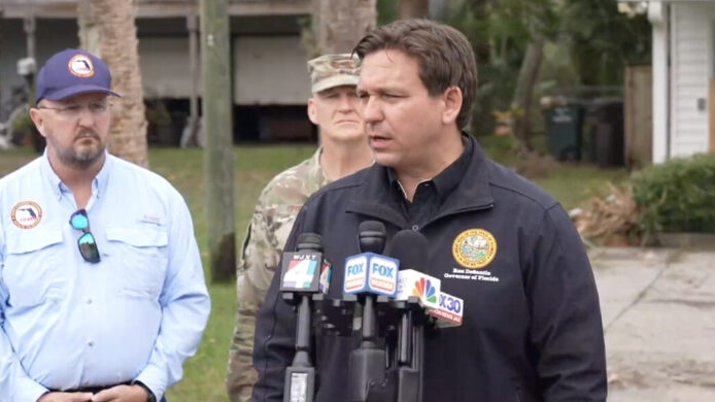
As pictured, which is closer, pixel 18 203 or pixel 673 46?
pixel 18 203

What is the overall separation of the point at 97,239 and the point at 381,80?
1.52 meters

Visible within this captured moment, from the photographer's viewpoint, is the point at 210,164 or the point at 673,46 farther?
the point at 673,46

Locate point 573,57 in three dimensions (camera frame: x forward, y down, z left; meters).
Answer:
(29.36, -3.06, -4.60)

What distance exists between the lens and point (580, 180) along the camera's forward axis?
2271cm

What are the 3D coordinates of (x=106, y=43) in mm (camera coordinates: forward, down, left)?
(11391, -1301, 2077)

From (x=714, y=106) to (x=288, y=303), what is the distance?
51.7 ft

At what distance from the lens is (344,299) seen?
10.3ft

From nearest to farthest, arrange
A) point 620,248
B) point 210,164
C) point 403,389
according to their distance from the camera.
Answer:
point 403,389, point 210,164, point 620,248

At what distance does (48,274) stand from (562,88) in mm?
26014

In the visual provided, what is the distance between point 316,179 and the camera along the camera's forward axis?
15.4ft

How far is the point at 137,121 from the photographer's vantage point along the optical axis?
11270 millimetres

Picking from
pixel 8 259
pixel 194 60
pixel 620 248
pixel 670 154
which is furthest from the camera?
pixel 194 60

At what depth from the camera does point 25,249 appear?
445 centimetres

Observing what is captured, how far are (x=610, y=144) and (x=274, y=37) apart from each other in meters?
14.1

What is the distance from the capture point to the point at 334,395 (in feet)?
11.4

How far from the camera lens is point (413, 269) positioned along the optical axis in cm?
315

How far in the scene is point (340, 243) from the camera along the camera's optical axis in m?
3.49

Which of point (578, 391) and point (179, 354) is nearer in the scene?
point (578, 391)

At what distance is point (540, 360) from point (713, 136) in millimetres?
15279

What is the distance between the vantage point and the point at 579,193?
66.8ft

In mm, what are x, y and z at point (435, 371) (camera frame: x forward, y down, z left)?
(3379, 419, -191)

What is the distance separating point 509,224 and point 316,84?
4.75ft
